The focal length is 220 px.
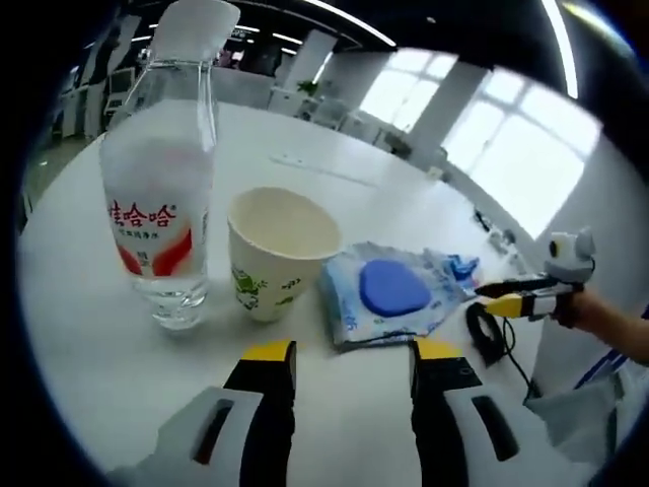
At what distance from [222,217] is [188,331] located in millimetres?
134

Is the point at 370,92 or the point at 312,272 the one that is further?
the point at 370,92

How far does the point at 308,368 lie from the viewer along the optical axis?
0.14 m

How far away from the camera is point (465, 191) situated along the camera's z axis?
7.276ft

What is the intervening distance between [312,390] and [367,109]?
167.51 inches

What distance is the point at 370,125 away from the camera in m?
3.00

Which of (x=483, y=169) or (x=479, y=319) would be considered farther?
(x=483, y=169)

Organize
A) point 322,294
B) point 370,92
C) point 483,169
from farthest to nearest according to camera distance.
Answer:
point 370,92, point 483,169, point 322,294

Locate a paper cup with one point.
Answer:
(279,249)

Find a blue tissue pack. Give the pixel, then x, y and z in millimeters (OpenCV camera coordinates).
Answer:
(461,269), at (198, 33, 329)

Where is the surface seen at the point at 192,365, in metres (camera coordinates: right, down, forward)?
(-0.099, 0.075, 0.097)

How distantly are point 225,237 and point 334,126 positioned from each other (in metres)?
3.16

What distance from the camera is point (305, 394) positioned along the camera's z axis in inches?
4.81

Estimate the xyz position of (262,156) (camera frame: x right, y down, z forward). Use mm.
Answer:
(-159, -177, 360)

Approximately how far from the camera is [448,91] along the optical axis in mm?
2190

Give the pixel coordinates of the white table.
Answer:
(91, 345)

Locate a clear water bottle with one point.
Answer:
(162,203)

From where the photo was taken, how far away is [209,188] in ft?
0.24

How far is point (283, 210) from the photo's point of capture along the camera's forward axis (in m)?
0.15

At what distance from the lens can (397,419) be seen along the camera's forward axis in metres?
0.13

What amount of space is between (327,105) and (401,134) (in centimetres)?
121.3
